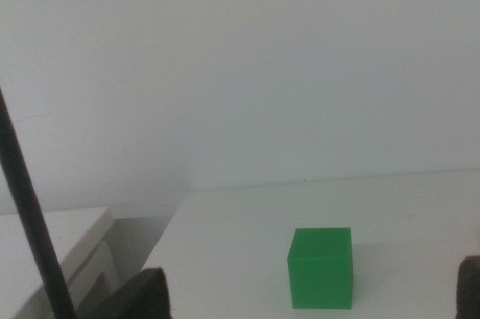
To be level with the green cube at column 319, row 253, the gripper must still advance 24 cm.
